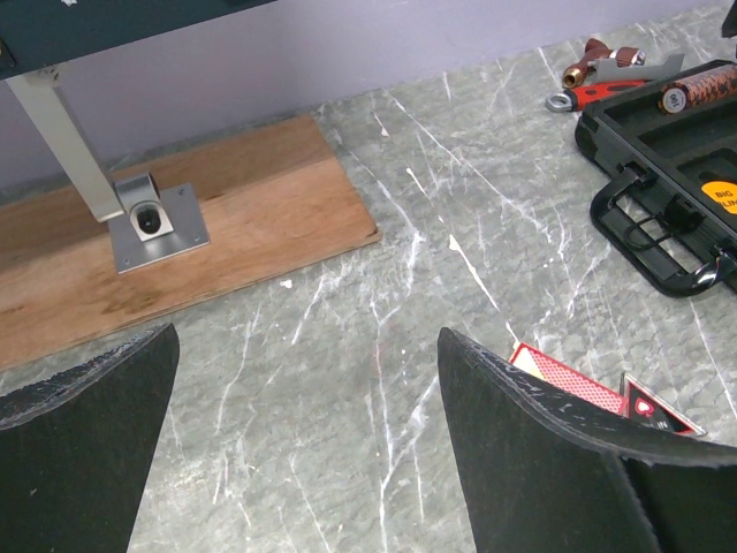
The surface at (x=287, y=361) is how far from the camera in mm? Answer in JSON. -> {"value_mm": 451}
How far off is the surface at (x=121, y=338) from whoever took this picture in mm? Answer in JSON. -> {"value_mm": 461}
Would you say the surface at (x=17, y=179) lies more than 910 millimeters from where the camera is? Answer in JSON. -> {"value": false}
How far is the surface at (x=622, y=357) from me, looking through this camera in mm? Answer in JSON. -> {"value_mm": 454}
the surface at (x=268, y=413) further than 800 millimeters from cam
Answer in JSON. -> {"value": false}
